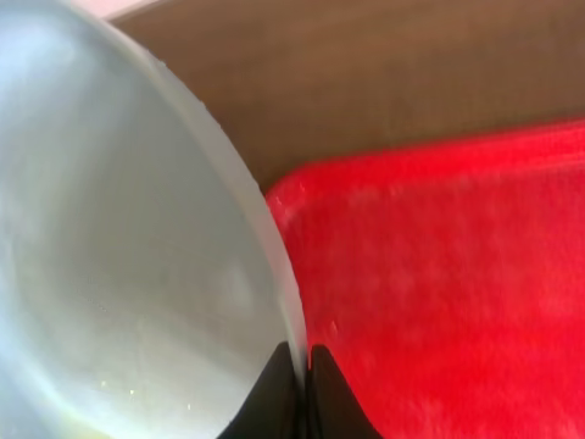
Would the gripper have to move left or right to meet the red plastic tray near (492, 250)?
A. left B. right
B. right
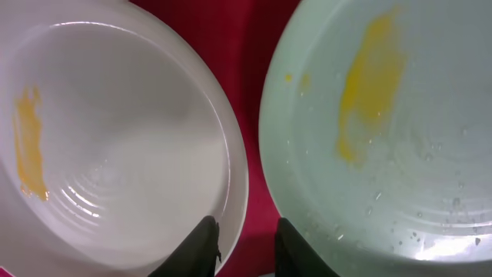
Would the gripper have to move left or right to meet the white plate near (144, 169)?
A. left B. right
A. left
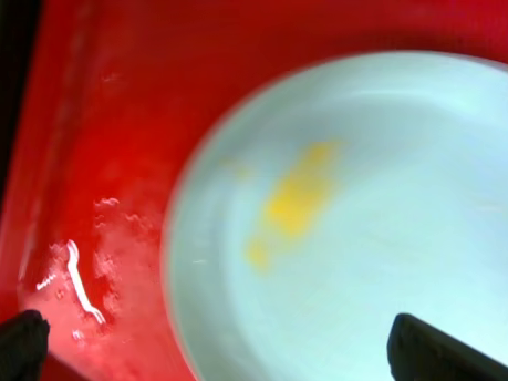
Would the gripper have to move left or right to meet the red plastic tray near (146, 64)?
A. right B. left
B. left
